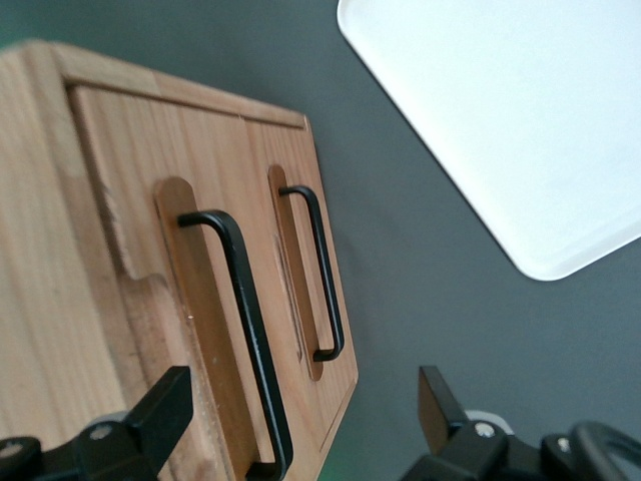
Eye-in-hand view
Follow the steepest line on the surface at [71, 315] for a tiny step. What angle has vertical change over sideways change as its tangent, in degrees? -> 1
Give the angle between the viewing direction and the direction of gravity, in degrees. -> 23
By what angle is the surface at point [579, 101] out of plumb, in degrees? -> 89
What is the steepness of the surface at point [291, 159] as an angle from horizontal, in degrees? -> 89
